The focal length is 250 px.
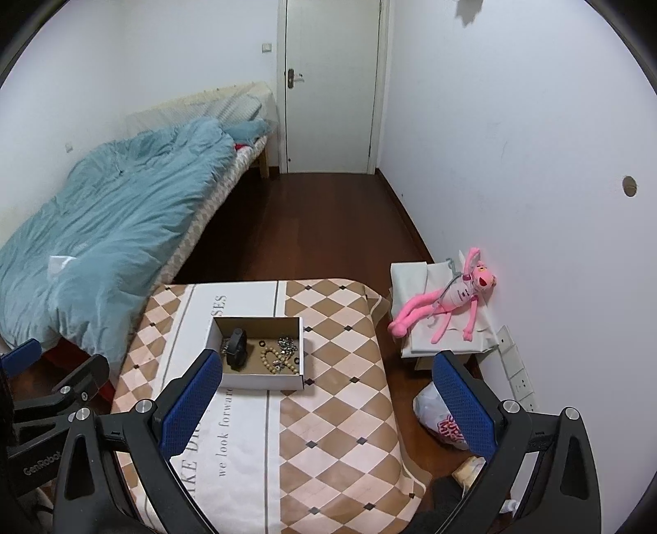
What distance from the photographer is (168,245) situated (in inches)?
25.80

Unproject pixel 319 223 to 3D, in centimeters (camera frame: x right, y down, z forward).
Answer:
(-4.7, -36.8, 165.4)

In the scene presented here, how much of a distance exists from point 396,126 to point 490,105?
1171 millimetres

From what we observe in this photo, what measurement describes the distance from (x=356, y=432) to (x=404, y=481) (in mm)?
131

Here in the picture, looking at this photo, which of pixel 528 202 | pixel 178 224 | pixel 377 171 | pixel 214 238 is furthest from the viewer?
pixel 377 171

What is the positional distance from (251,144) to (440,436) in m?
1.911

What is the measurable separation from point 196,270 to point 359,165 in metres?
1.789

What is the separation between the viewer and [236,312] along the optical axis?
550mm

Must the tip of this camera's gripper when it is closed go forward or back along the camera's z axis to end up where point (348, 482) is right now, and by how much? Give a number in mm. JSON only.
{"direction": "forward", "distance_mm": 173}

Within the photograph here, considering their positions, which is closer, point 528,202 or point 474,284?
point 528,202

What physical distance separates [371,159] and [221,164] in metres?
1.621

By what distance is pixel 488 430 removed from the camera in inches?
2.32

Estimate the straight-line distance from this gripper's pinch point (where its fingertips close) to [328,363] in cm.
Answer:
36.4

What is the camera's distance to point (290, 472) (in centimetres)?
31.6

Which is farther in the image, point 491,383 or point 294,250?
point 294,250

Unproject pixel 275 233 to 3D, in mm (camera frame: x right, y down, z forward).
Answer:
(-324, -290, 1560)

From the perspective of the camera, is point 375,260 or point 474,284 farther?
point 375,260

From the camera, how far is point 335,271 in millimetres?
1333

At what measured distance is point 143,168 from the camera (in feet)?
3.776

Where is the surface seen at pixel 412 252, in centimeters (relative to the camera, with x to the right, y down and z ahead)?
(52.2, -16.0, 147.0)

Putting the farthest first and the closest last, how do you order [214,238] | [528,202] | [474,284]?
[214,238], [474,284], [528,202]

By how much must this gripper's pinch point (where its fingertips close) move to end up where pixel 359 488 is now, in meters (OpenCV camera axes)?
(0.050, 0.287, 0.162)

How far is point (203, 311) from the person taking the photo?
1.784ft

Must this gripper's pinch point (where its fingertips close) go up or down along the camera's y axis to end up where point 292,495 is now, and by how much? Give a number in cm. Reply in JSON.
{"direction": "down", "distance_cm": 30.1}

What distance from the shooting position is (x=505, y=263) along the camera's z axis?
0.694m

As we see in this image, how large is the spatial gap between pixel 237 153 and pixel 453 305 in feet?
4.753

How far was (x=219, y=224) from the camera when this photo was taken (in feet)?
5.327
